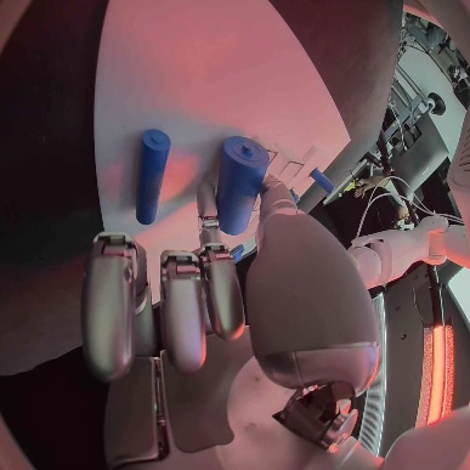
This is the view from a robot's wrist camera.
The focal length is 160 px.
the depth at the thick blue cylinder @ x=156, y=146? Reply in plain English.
It's roughly 6.4 cm from the lens.
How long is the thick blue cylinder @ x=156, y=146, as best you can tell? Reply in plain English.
Looks like 4.6 cm.
